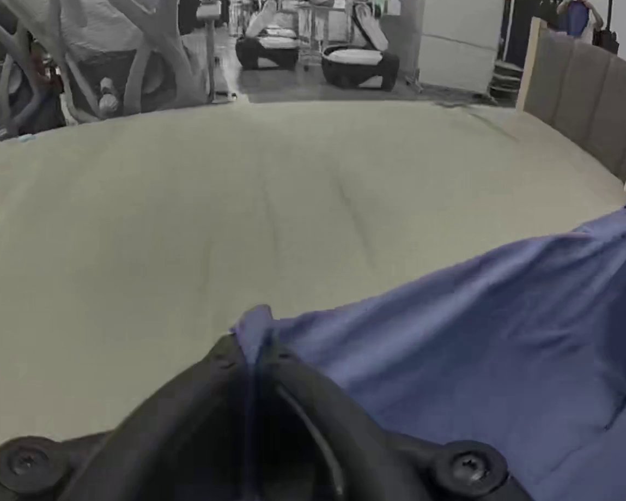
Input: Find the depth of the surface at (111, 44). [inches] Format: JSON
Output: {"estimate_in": 22.6}
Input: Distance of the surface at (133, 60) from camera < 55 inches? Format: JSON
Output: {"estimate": true}
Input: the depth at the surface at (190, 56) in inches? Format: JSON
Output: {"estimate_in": 37.0}
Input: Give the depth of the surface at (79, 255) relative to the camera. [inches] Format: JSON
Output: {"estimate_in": 12.5}
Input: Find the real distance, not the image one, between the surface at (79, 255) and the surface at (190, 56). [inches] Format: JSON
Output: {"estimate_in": 38.5}
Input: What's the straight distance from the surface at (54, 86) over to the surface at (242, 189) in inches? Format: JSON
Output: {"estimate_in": 45.2}
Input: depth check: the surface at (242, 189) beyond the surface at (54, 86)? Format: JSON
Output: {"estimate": false}
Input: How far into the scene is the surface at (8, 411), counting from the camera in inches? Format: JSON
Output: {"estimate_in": 6.5}
